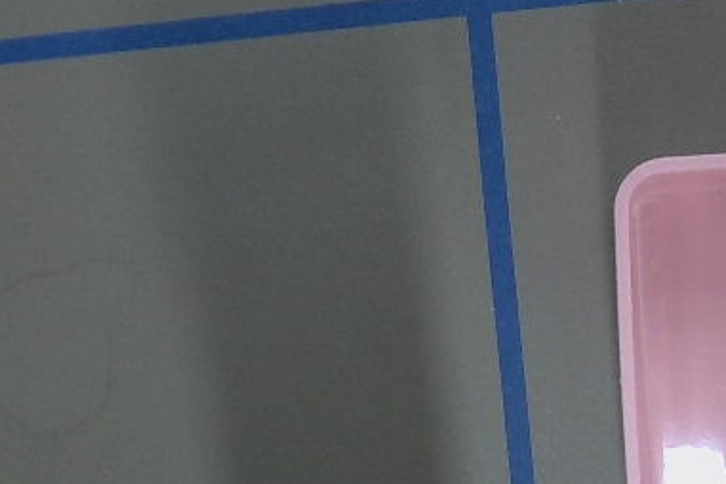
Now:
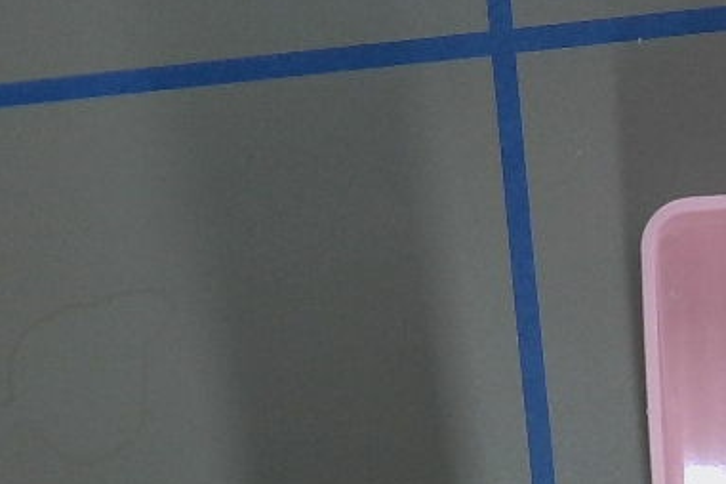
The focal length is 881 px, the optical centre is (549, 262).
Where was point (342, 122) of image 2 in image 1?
[312, 85]
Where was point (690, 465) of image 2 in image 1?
[669, 440]
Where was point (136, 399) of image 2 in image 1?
[102, 370]
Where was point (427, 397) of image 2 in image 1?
[401, 368]
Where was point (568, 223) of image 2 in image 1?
[546, 190]
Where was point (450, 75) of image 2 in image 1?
[424, 36]
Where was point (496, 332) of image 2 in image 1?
[472, 302]
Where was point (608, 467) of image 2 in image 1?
[587, 441]
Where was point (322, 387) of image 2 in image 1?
[294, 358]
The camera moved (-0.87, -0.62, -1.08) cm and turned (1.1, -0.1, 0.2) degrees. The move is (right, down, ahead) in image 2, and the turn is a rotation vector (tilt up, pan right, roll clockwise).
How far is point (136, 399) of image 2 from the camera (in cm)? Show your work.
Match in image 1: (102, 370)
Lens distortion: small
Corrected for the turn = (102, 370) rotated by (-1.1, 0.1, -0.2) degrees = (103, 389)
Disparity in x = 103 - 136 = -33 px
Pixels from centre = 103 - 549 = -446 px
Depth = (focal length · move right - pixels from centre · move ahead) / disparity = (881 · (-0.87) - (-446) · (-1.08)) / (-33) = (-766.47 - 481.68) / (-33) = -1248.15 / (-33) = 37.8 cm
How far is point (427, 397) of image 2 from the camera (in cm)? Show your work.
Match in image 1: (401, 368)
Lens distortion: small
Corrected for the turn = (401, 368) rotated by (-1.1, 0.1, -0.2) degrees = (403, 386)
Disparity in x = 403 - 427 = -24 px
Pixels from centre = 403 - 549 = -146 px
Depth = (focal length · move right - pixels from centre · move ahead) / disparity = (881 · (-0.87) - (-146) · (-1.08)) / (-24) = (-766.47 - 157.68) / (-24) = -924.15 / (-24) = 38.5 cm
